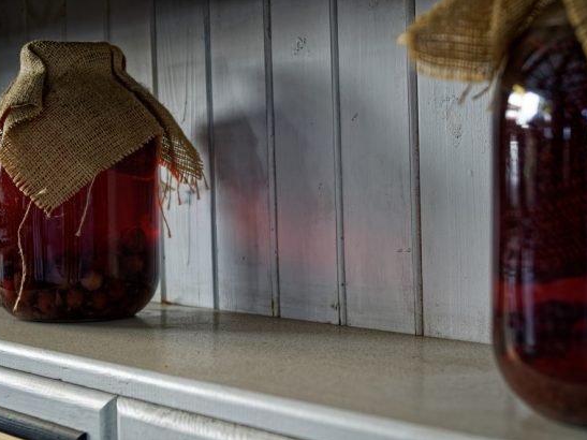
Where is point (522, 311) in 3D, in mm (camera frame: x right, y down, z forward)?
(129, 52, 501)

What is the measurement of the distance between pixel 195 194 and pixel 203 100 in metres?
0.11

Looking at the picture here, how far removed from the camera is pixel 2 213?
0.93 m

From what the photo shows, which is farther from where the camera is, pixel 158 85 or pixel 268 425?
pixel 158 85

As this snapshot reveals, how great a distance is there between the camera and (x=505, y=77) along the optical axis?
52cm

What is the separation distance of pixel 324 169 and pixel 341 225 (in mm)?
62

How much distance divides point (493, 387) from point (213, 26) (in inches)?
23.5

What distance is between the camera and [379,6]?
0.83 metres

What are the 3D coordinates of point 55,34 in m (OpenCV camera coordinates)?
(-0.34, -0.26, 1.26)

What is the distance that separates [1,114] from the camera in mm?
895

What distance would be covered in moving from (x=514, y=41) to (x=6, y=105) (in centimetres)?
55

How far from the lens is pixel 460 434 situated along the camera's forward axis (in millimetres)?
459

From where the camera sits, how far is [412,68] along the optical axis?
814mm

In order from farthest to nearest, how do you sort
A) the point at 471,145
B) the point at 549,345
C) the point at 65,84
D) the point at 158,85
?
the point at 158,85
the point at 65,84
the point at 471,145
the point at 549,345

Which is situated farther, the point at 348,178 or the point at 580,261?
the point at 348,178

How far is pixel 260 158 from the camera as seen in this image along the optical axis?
3.18 ft

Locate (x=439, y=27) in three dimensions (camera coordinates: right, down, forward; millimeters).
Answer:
(88, -117, 535)

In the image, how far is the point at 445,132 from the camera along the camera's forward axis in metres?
0.79

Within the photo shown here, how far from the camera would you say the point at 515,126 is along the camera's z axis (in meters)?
0.52

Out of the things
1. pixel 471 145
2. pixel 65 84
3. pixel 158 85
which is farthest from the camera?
pixel 158 85

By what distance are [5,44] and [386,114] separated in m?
0.76

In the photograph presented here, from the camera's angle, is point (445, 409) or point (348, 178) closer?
point (445, 409)

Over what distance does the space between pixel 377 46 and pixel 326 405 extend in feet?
1.39
